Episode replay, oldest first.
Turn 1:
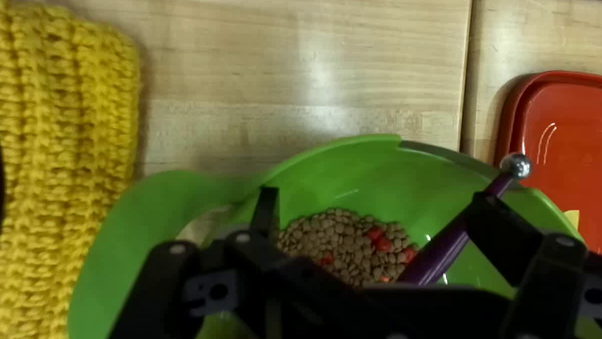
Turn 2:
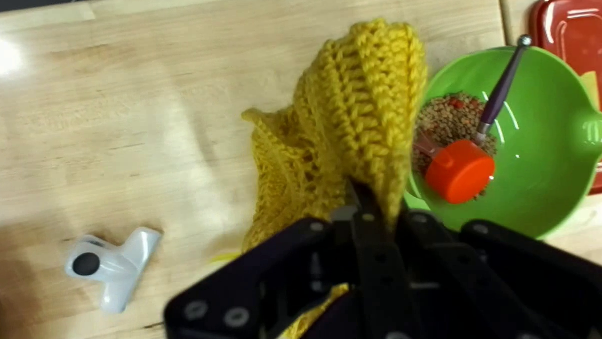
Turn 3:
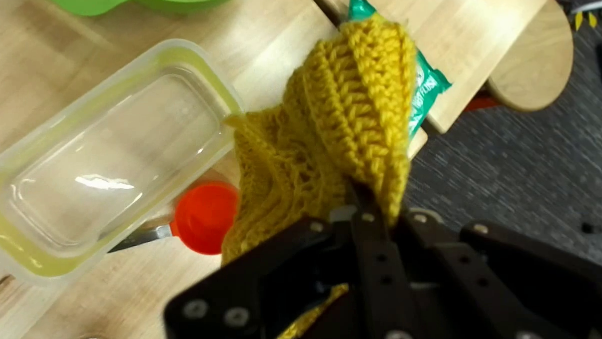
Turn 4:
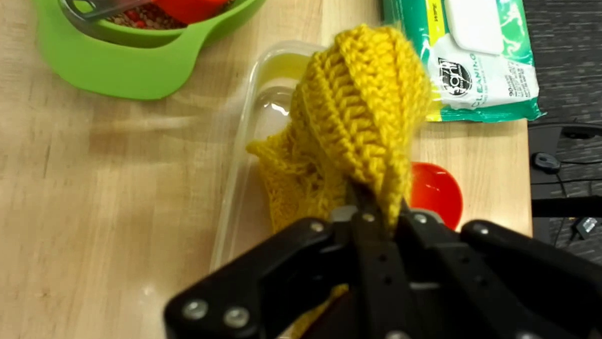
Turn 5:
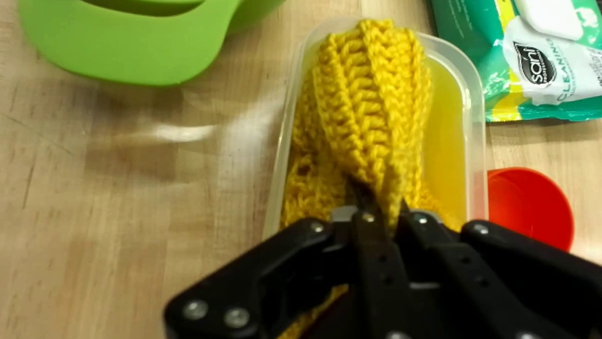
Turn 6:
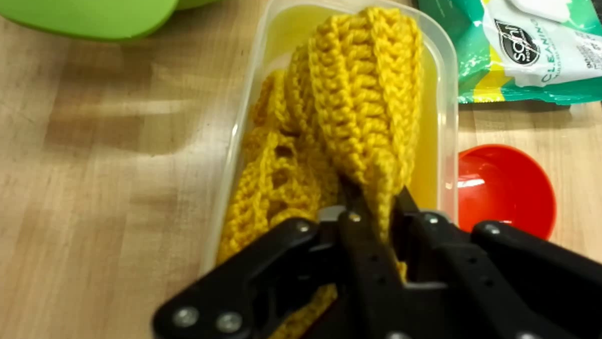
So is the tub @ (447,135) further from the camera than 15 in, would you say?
nope
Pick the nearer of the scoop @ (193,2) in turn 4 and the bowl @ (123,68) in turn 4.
The bowl is nearer.
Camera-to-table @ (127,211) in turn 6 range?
Close to 8.5 in.
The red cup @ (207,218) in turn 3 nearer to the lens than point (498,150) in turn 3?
yep
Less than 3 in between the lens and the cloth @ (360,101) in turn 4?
nope
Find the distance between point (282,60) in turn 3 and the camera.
Approximately 16.7 in.
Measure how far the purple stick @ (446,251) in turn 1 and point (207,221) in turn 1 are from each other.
Roughly 4.9 in.
